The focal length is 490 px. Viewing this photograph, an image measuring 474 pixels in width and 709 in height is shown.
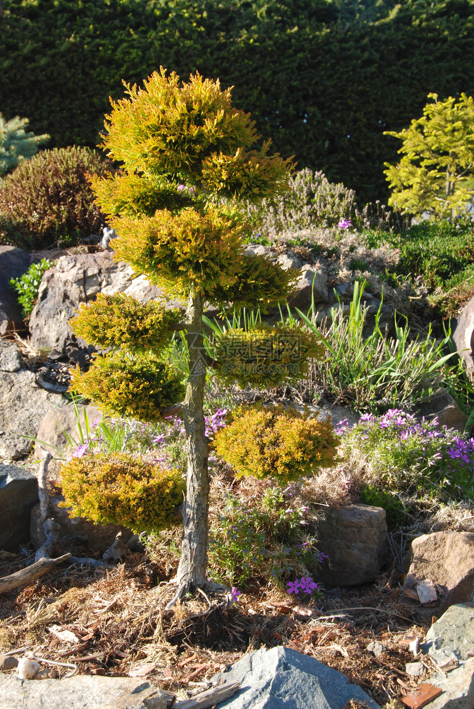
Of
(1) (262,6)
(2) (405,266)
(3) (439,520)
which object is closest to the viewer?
(3) (439,520)

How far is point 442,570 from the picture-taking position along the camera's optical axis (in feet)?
9.51

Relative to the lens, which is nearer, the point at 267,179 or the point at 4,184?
the point at 267,179

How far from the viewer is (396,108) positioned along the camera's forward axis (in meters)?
10.1

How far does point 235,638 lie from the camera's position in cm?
257

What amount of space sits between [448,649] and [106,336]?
2.23 metres

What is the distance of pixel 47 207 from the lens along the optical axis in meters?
6.31

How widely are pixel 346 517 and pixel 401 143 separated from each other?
9204 millimetres

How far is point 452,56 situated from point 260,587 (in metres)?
11.6

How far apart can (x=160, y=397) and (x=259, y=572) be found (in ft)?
4.19

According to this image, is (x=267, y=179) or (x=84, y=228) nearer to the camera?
(x=267, y=179)

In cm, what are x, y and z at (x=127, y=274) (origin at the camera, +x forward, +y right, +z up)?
(537, -119, 87)

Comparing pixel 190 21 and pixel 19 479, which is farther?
pixel 190 21

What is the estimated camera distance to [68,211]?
21.2 ft

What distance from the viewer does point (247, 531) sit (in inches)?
115

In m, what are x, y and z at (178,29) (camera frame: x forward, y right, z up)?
(9.35, -1.11, 6.15)

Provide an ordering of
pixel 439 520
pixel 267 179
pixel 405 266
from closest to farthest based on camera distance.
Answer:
pixel 267 179, pixel 439 520, pixel 405 266

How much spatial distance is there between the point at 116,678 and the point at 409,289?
5019mm

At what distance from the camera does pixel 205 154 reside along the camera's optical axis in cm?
230

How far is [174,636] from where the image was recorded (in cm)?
250

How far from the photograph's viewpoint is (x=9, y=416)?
4.86 meters

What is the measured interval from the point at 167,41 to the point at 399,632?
32.7 ft

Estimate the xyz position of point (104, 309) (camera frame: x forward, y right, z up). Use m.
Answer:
(2.37, -0.63, 0.22)
